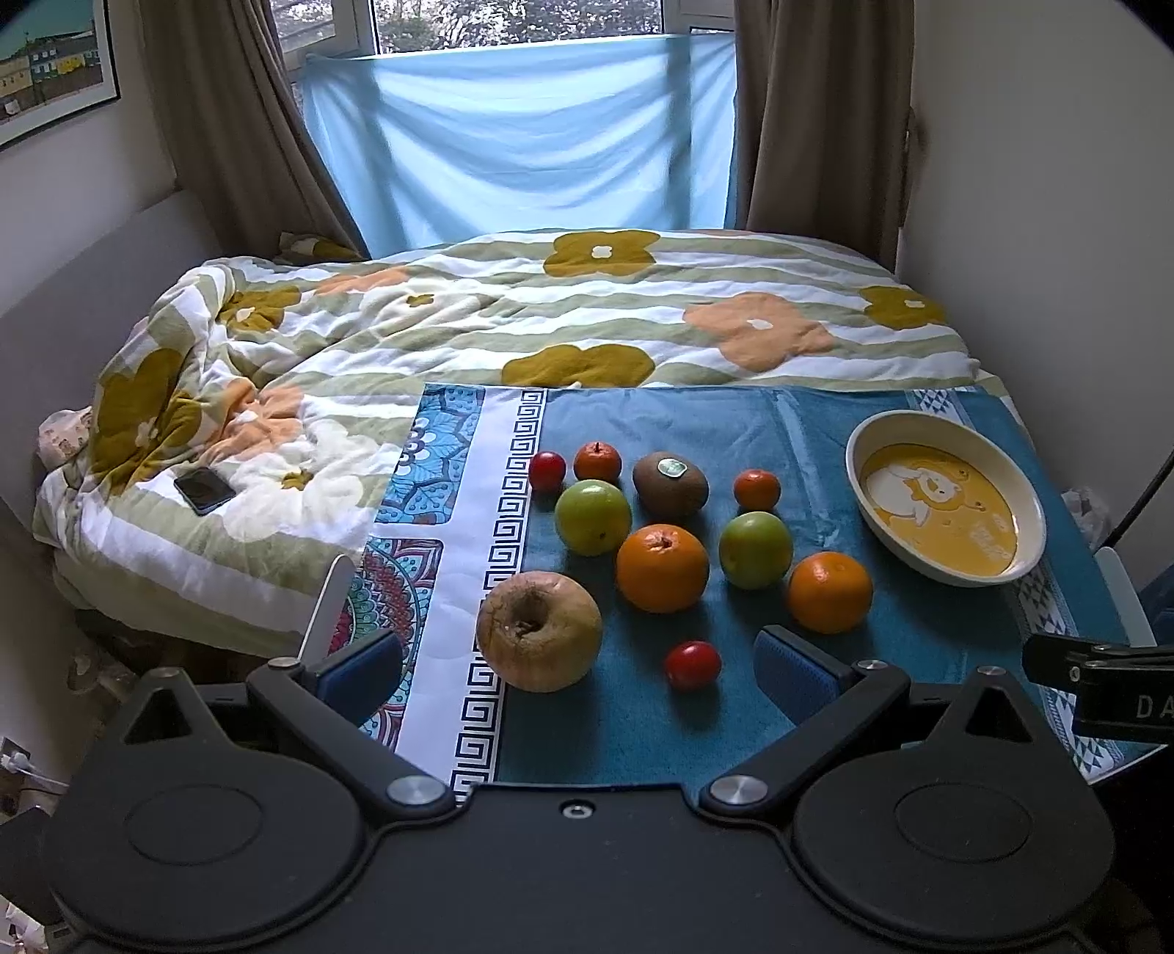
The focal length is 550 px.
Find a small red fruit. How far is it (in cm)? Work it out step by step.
Position in the image: (695, 664)
Opposite edges: (666, 674), (720, 656)
Size in the image = sqrt((720 - 666)^2 + (674 - 656)^2) = 57 px
Real size: about 3.5 cm
Depth = focal length * real size / size in the image = 550 * 3.5 / 57 = 33.8 cm
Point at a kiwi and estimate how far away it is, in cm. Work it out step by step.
Position in the image: (670, 492)
Opposite edges: (654, 452), (687, 517)
Size in the image = sqrt((687 - 654)^2 + (517 - 452)^2) = 73 px
Real size: about 5.7 cm
Depth = focal length * real size / size in the image = 550 * 5.7 / 73 = 42.9 cm
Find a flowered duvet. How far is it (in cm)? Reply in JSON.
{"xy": [287, 379], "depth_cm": 99.0}
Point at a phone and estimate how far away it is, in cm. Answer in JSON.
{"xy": [202, 485], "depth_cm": 78.1}
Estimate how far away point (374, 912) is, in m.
0.041
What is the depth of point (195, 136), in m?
1.085
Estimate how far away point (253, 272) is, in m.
1.243
